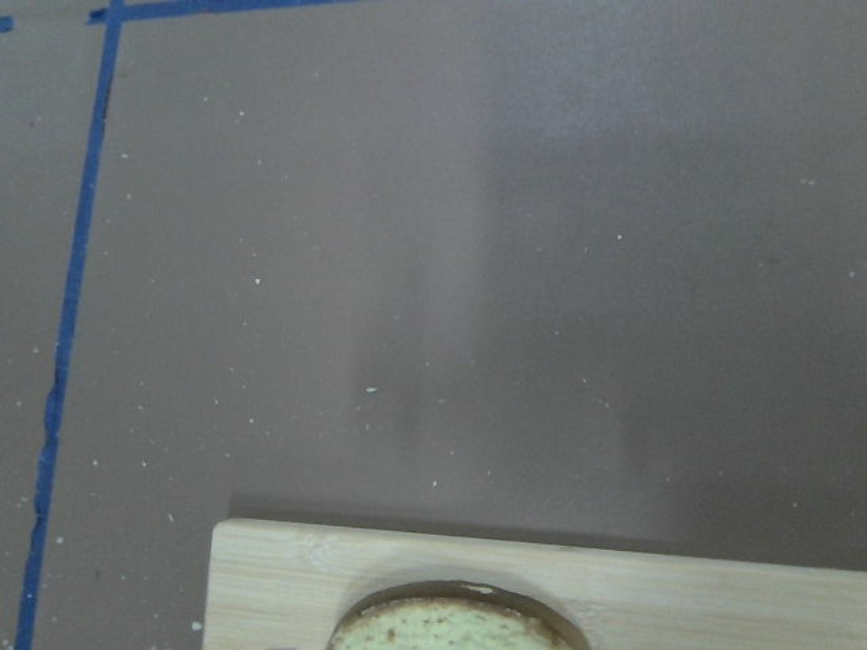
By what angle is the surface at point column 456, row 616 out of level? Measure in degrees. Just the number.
4
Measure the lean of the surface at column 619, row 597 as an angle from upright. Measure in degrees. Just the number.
88
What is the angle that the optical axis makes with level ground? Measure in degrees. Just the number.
75
